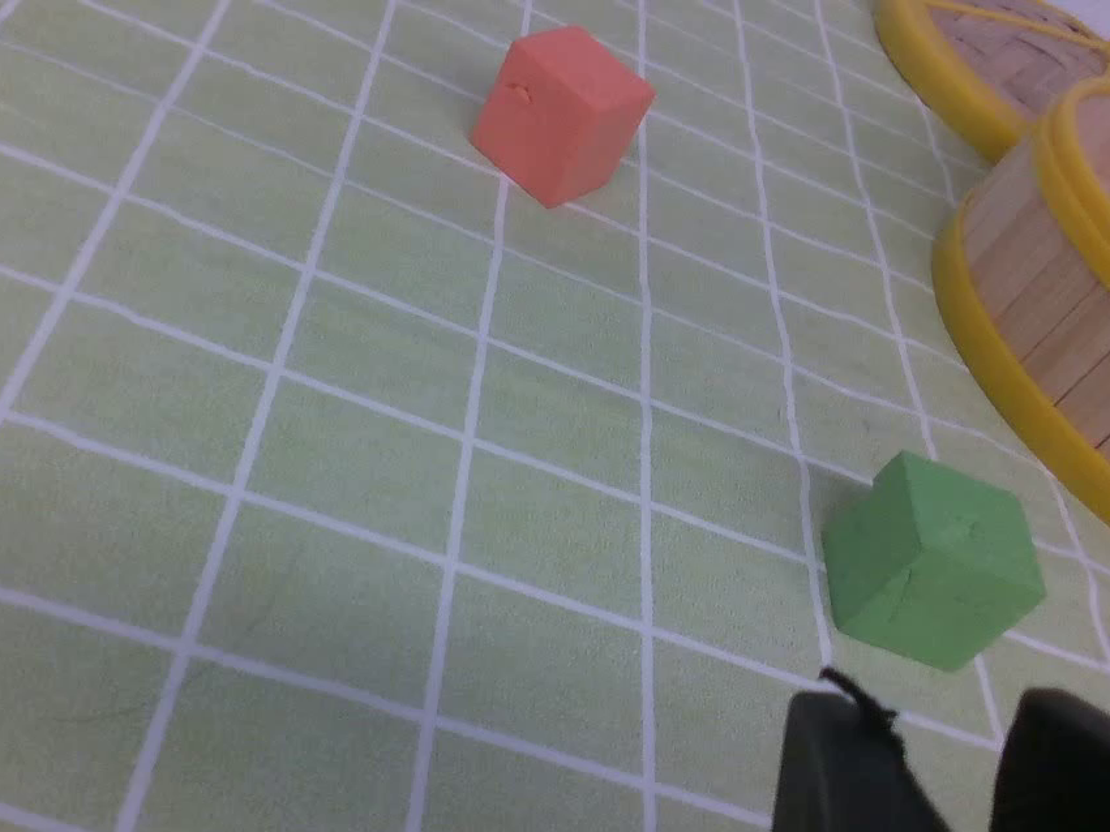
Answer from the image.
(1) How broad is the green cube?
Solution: Approximately 54 millimeters.
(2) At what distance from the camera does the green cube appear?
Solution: About 276 millimeters from the camera.
